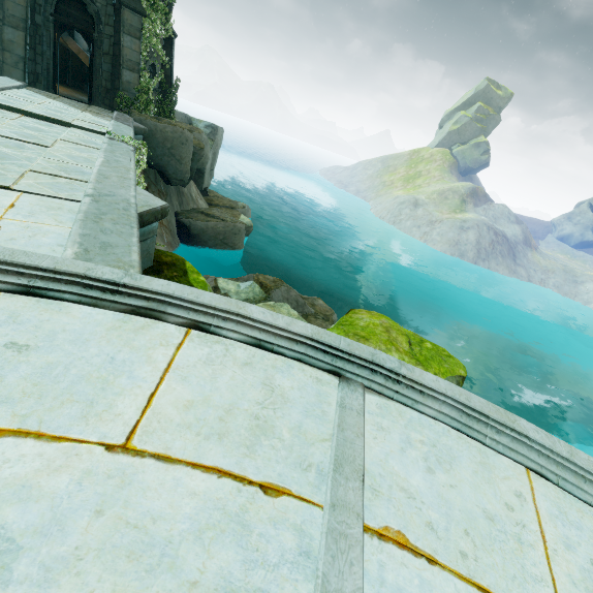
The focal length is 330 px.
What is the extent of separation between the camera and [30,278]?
286 centimetres

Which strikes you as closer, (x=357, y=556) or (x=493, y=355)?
(x=357, y=556)

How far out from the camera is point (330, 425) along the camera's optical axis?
2565 millimetres

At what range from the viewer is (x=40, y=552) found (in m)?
1.45

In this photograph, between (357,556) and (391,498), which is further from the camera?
(391,498)

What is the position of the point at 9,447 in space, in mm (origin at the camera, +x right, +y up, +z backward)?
(-1477, -780, -1769)

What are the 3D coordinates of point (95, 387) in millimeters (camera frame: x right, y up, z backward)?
(-1318, -600, -2231)

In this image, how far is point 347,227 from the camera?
47831mm

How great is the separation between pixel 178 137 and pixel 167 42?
5601 mm

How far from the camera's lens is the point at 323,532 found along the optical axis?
1830 mm

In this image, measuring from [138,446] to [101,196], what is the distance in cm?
416

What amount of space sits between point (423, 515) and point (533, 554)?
0.77 m

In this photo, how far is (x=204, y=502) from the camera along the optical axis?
181cm

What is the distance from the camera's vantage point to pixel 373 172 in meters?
63.5

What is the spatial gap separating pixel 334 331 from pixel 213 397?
6140mm

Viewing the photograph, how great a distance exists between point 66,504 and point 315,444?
4.71 feet

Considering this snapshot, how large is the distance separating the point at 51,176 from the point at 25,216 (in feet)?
6.07

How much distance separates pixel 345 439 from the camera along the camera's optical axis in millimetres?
2435

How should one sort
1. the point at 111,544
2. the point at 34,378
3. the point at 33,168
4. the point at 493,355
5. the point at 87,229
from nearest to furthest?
1. the point at 111,544
2. the point at 34,378
3. the point at 87,229
4. the point at 33,168
5. the point at 493,355

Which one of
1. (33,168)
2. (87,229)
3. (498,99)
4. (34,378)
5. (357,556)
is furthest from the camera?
(498,99)

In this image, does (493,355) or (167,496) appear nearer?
(167,496)

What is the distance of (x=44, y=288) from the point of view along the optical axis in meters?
2.84

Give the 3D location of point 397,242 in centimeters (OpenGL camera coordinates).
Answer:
(1258, 677, -4055)
